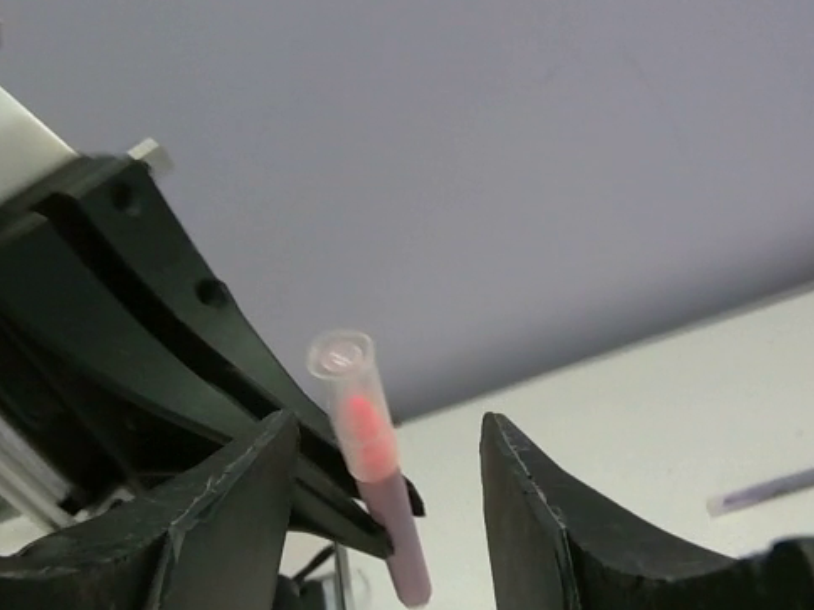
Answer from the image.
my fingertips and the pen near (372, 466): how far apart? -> 1.3 centimetres
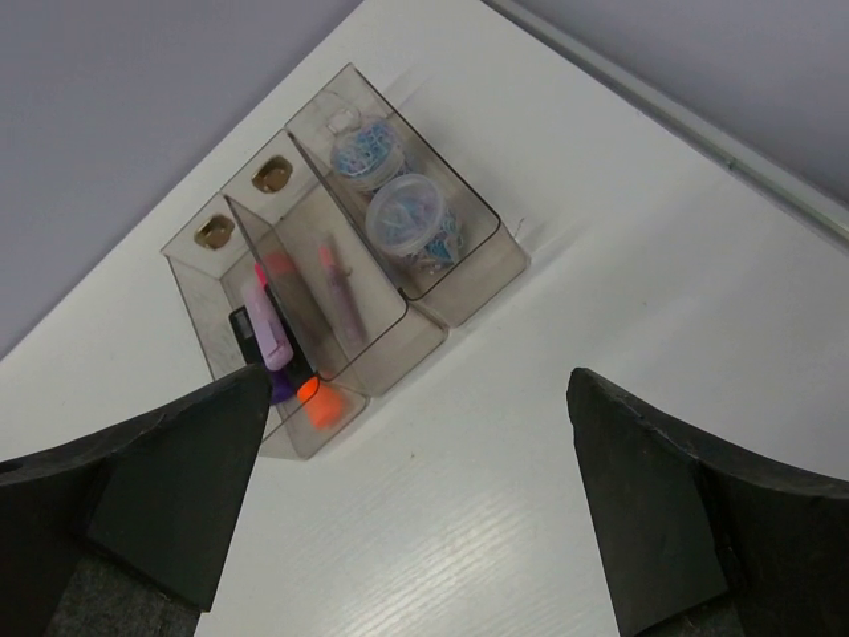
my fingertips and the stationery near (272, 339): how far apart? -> 29.1 centimetres
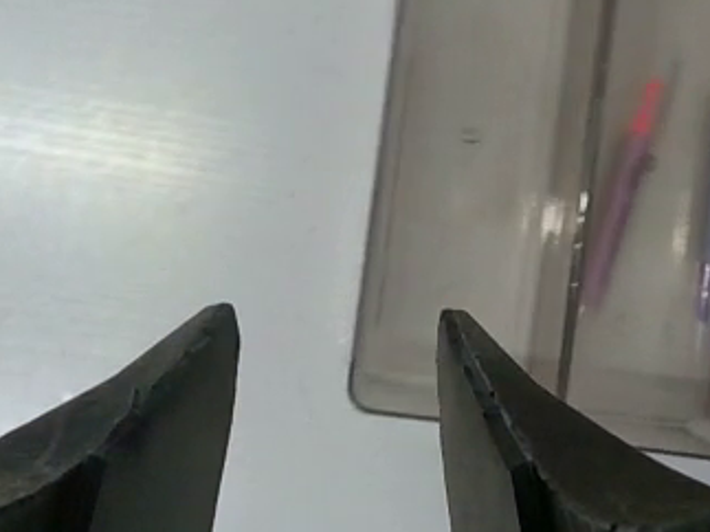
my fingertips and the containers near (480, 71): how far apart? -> 25.2 centimetres
